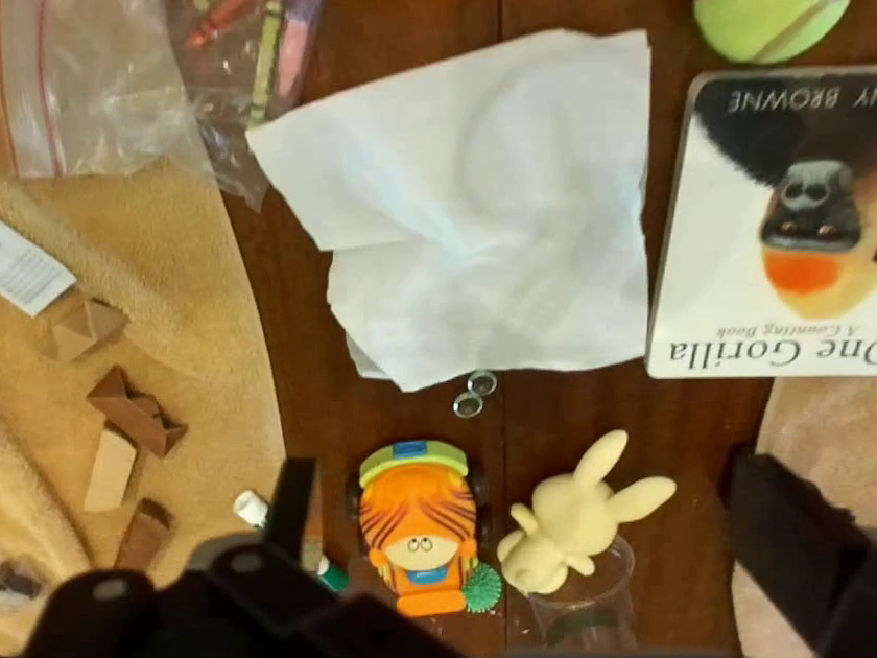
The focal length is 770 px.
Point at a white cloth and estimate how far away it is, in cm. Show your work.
Location: (456, 173)
Edges: (309, 232), (642, 191)
Size in the image = √((642 − 309)² + (232 − 191)²) = 336 px
True size ≈ 17.8 cm
Depth = focal length × true size / size in the image = 770 × 17.8 / 336 = 40.8 cm
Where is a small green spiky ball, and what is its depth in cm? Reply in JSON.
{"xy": [484, 581], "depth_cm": 57.0}
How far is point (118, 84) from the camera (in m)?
0.357
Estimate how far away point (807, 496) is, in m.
0.137
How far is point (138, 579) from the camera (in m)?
0.112
